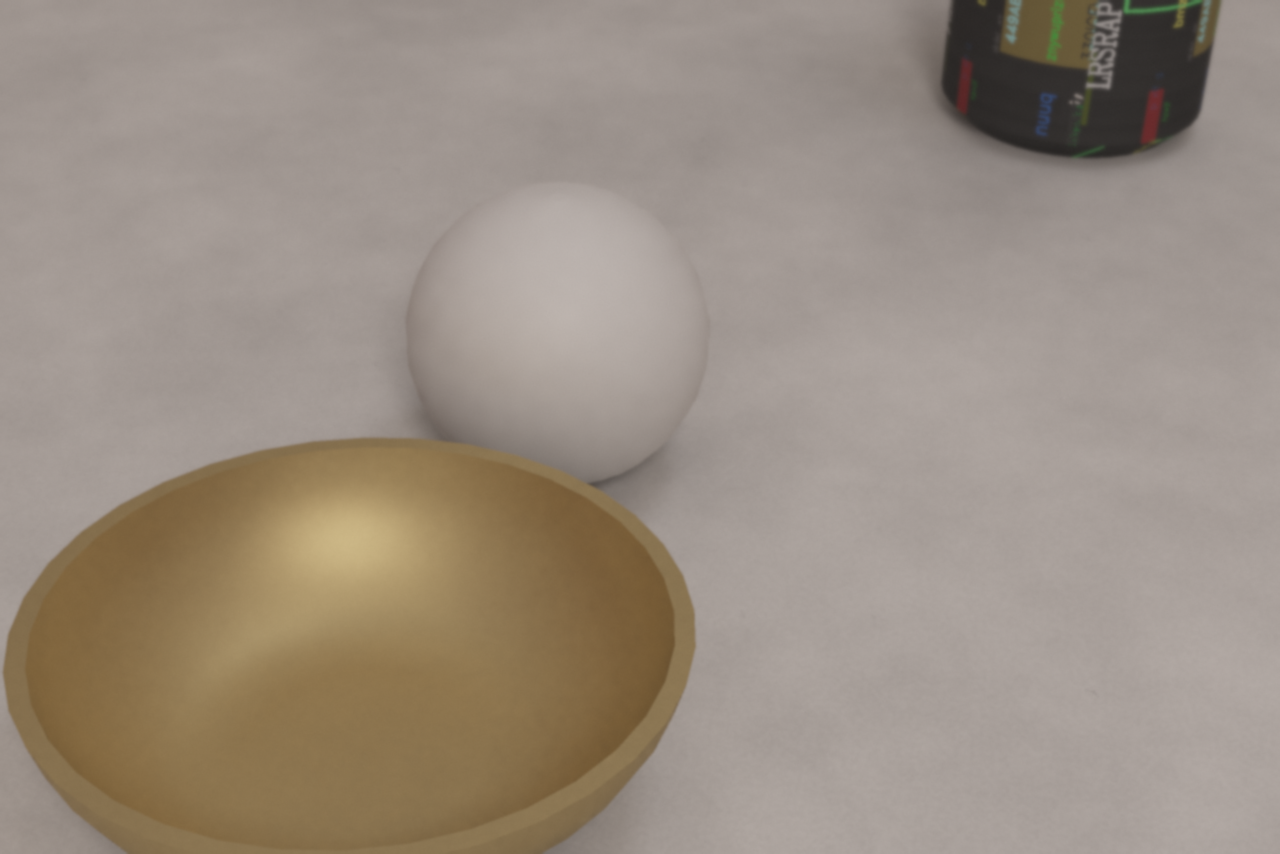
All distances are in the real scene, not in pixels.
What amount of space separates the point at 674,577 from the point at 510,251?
0.230ft

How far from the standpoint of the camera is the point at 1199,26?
1.580 feet

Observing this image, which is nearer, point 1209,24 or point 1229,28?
point 1209,24

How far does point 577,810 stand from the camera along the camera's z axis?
263 mm

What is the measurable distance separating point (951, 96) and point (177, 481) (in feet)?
0.846

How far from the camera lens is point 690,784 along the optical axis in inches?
11.99

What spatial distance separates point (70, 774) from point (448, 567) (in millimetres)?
83

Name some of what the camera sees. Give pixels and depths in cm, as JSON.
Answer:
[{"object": "bowl", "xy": [351, 655], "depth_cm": 32.2}]

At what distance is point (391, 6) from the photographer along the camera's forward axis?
1.875ft

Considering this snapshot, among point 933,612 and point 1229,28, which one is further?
point 1229,28

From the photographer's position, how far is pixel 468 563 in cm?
32.9

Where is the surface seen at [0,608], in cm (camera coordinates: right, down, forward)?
(-10.7, 3.0, 33.7)

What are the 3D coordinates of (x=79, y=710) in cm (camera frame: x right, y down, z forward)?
(-8.1, 4.1, 29.2)

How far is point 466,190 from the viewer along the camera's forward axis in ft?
1.553

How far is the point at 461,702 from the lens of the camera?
31.3cm

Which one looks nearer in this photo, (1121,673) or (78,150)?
(1121,673)

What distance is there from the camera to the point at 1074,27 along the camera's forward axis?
47.3cm

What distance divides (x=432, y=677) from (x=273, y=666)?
25 mm
